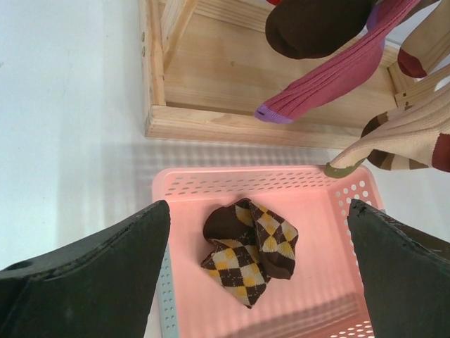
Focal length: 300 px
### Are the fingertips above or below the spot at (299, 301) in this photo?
above

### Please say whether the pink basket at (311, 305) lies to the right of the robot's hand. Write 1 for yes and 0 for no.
1

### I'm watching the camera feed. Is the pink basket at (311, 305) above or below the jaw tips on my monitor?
below

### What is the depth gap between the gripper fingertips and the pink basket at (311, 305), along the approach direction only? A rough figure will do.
3 centimetres

